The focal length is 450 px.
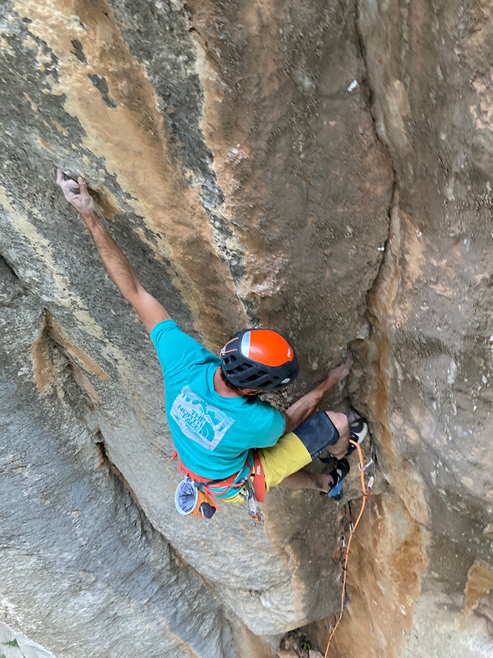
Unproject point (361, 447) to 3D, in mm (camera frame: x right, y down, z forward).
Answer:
(627, 649, 2479)

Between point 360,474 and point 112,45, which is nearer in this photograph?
point 112,45

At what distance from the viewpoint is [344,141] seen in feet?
5.08

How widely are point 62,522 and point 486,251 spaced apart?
3.19m

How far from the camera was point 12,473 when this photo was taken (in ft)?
9.70

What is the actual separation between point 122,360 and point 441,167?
5.92ft

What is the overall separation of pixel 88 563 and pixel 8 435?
1278mm

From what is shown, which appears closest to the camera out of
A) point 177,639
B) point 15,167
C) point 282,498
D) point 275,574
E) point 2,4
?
point 2,4

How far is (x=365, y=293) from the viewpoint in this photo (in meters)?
1.92

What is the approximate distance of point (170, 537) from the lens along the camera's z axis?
347cm

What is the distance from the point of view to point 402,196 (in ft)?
5.32

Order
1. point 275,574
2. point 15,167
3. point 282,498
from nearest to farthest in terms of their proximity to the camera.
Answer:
point 15,167 → point 282,498 → point 275,574

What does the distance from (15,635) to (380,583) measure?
3380 millimetres

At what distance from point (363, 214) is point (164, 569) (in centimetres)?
341

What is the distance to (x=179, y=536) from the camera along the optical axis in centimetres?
336

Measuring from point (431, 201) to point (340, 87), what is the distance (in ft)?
1.54

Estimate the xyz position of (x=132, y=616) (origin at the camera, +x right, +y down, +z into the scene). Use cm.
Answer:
(-94, 236, 373)

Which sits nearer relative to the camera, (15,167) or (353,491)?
(15,167)

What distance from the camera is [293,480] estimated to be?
2.35m

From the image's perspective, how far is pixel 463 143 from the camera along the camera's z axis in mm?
1274

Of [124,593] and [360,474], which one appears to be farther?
[124,593]

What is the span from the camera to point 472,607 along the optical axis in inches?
97.5

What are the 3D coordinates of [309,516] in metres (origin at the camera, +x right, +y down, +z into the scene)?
(0.40, 1.20, 2.89)
